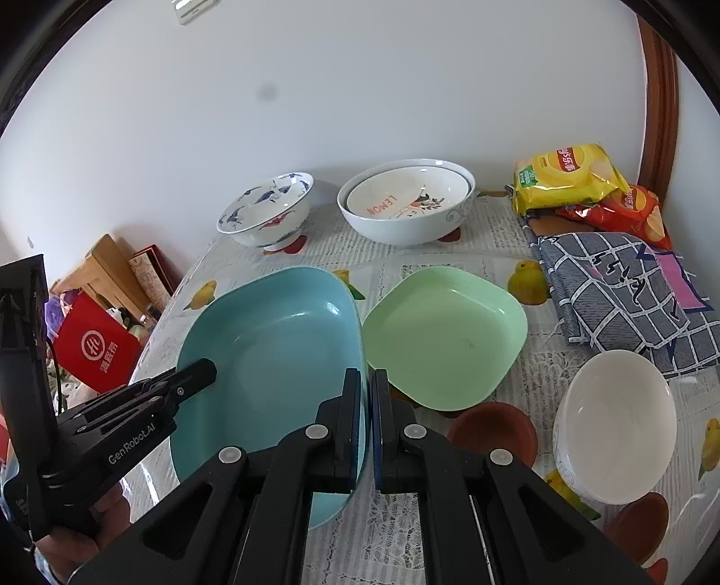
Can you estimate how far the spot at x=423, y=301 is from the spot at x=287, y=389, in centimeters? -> Around 19 cm, point to point.
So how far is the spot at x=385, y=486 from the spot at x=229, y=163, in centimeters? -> It comes to 60 cm.
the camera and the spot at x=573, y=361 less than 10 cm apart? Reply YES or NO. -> NO
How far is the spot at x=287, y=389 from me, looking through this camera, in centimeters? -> About 15 cm.
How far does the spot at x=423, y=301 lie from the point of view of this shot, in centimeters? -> The depth is 30 cm.
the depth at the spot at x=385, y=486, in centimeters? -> Around 6 cm.
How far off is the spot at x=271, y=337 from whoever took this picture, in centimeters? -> Looks like 17 cm.
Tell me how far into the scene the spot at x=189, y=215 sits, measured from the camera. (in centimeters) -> Roughly 57 cm from the viewpoint.
